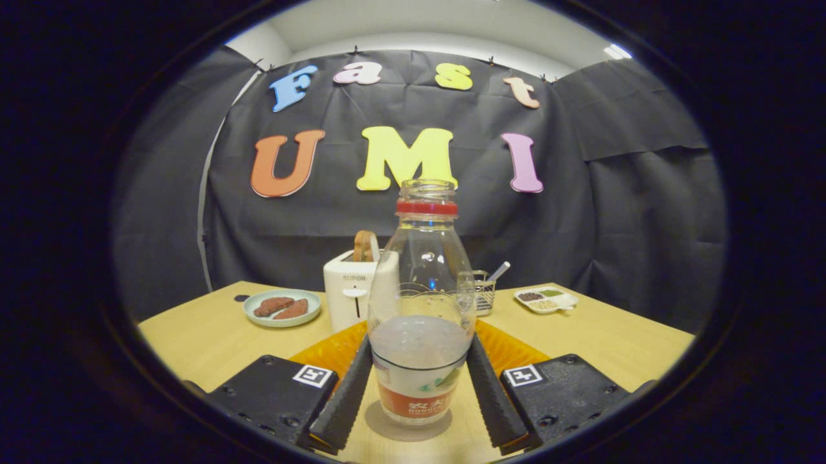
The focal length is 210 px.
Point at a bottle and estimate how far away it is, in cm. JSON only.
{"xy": [423, 290], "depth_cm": 9.4}
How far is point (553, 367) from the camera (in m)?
0.061
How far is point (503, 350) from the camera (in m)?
0.092
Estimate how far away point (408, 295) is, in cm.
9.5
